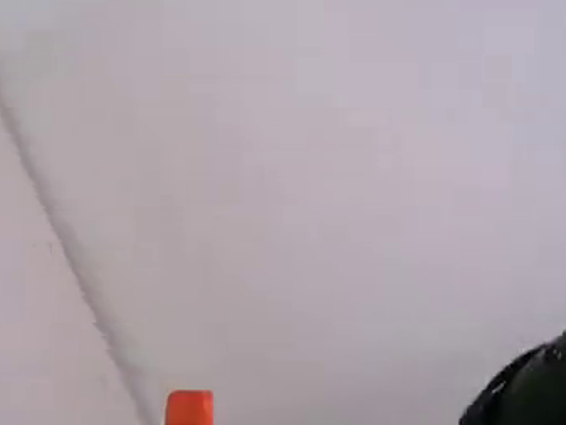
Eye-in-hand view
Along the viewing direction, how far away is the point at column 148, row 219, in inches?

The camera is 37.0 in from the point at column 148, row 219.

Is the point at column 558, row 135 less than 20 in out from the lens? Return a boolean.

False

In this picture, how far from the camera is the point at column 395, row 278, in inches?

The camera is 36.4 in from the point at column 395, row 278.

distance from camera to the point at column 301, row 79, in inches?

About 35.7 in.

